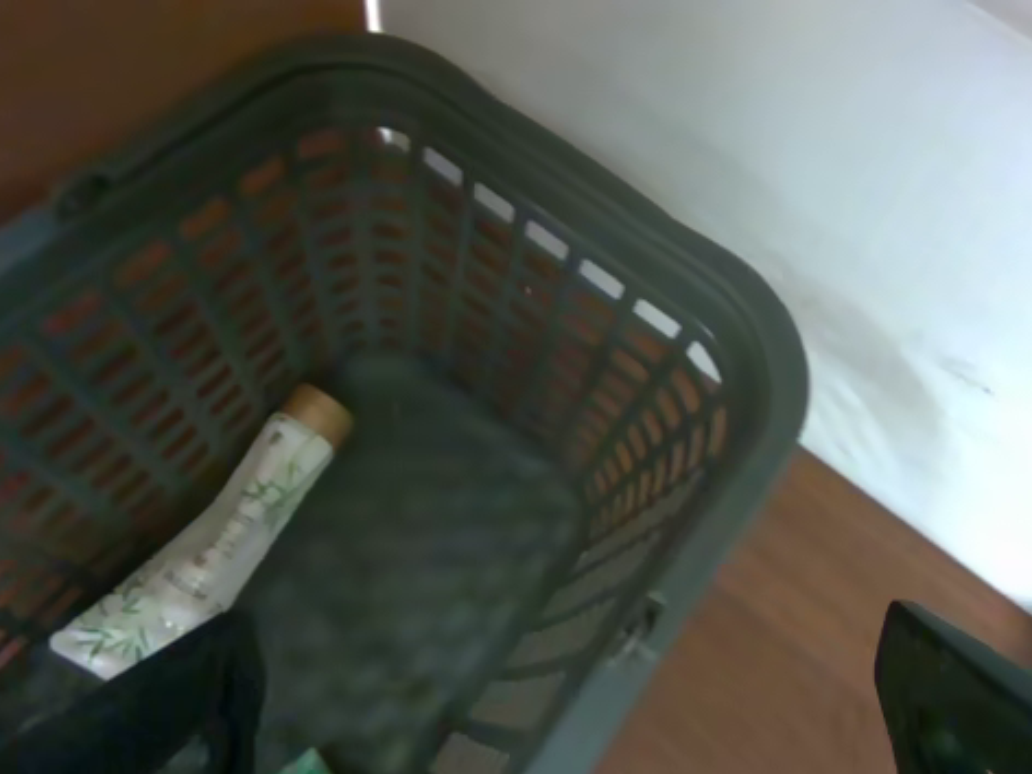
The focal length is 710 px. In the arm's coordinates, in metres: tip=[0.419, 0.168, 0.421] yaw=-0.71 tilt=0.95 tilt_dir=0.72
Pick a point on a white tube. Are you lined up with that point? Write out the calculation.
White tube: at (182, 589)
Going straight down, the gripper lands at: (446, 735)
Offset right in the image ≈ -0.163 m
Offset up in the image ≈ 0.075 m
Image right, in the arm's axes = (cos(yaw), sin(yaw)) = (cos(-0.71), sin(-0.71)) = (0.758, -0.652)
Image up, in the arm's axes = (-sin(yaw), cos(yaw)) = (0.652, 0.758)
Move = offset right × image right + offset up × image up = -0.163 × (0.758, -0.652) + 0.075 × (0.652, 0.758) = (-0.075, 0.163) m
New position = tip + move = (0.419, 0.168) + (-0.075, 0.163) = (0.344, 0.331) m
Length of the move = √((-0.075)² + 0.163²) = 0.179 m
Lined up (within 0.02 m)? 0.179 ≥ 0.02, so no
